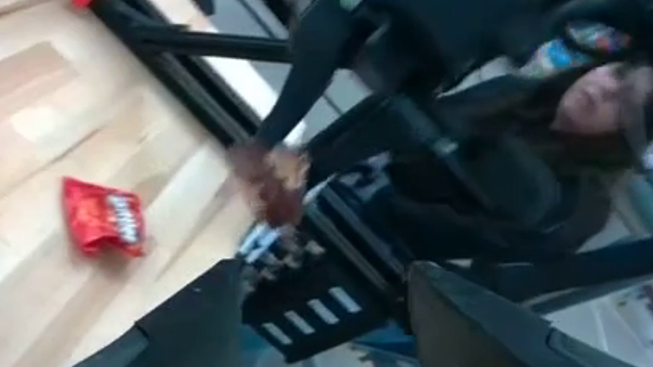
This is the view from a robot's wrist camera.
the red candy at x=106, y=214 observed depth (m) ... 0.41
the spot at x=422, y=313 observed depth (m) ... 0.10
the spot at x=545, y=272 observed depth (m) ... 0.62
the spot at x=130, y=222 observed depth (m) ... 0.42
